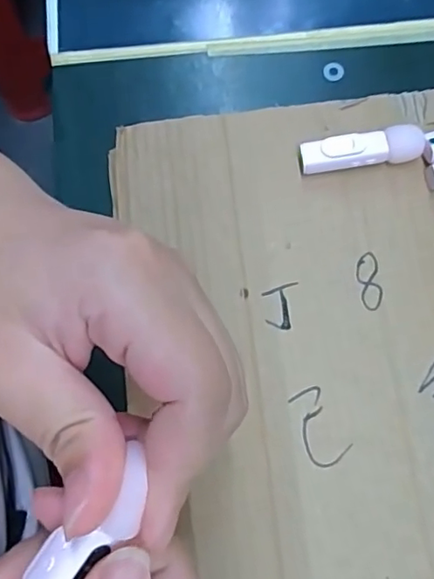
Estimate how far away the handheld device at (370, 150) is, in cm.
30.4
